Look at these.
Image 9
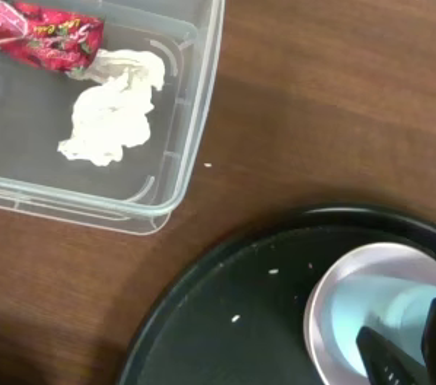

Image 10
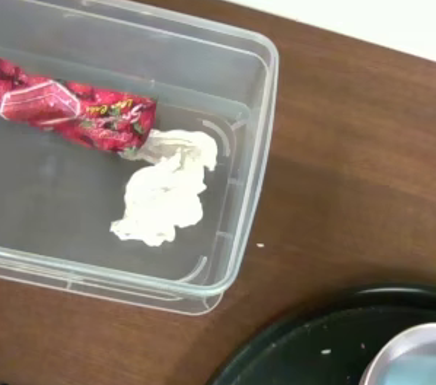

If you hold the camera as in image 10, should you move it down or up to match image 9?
Down

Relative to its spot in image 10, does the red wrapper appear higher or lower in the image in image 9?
Higher

